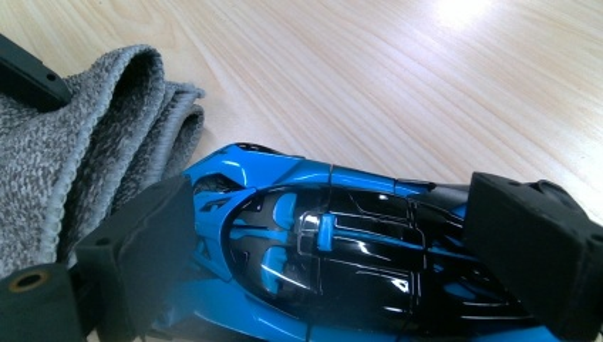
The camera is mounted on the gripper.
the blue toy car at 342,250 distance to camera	3.6 in.
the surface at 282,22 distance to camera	8.0 in.
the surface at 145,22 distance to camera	7.6 in.
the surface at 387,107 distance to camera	6.7 in.
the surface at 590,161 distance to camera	6.3 in.
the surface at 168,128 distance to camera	4.7 in.
